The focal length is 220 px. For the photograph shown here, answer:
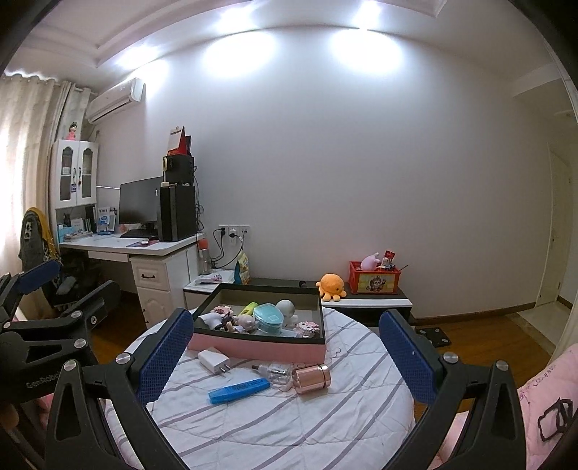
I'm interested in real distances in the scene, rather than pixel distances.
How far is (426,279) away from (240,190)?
5.212 ft

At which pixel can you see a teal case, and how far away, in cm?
(268, 318), 41.6 cm

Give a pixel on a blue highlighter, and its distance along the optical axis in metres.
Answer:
(238, 391), 0.289 metres

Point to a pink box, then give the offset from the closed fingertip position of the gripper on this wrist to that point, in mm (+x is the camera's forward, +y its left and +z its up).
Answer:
[258, 349], offset (250, 48, -151)

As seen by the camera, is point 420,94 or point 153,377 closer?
point 153,377

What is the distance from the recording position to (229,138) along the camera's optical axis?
4.826ft

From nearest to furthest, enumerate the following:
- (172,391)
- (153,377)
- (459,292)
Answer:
(153,377)
(172,391)
(459,292)

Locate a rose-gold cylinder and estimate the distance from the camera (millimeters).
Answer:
(313,379), 295 millimeters

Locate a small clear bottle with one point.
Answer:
(275, 372)

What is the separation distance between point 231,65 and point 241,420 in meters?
2.083

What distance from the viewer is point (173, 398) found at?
259 mm

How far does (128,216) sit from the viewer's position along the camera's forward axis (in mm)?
1526

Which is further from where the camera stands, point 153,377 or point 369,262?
point 369,262

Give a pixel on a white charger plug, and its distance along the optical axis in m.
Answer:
[215,362], 0.343 m

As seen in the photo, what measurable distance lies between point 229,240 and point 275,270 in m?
0.402

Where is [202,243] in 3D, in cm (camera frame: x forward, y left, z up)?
(152.6, 59.1, 2.9)

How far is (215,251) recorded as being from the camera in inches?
64.67

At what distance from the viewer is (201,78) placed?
4.530ft

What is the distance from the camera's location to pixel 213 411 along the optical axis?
25.1cm

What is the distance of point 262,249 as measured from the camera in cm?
160.8

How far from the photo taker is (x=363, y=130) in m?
1.350

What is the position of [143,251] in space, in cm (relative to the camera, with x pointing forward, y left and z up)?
(113.9, 83.9, -2.1)

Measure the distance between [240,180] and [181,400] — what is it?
1464mm
